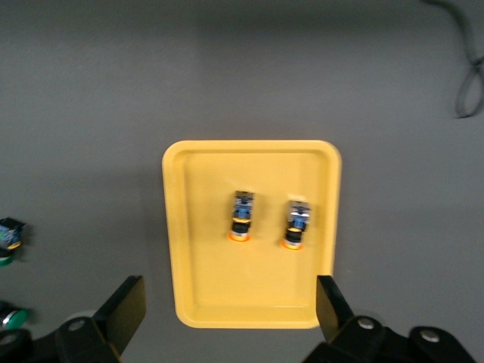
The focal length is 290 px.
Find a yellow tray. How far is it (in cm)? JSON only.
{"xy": [254, 283], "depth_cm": 52.7}
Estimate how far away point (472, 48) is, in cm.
41.9
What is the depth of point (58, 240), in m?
0.516
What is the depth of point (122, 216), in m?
0.501
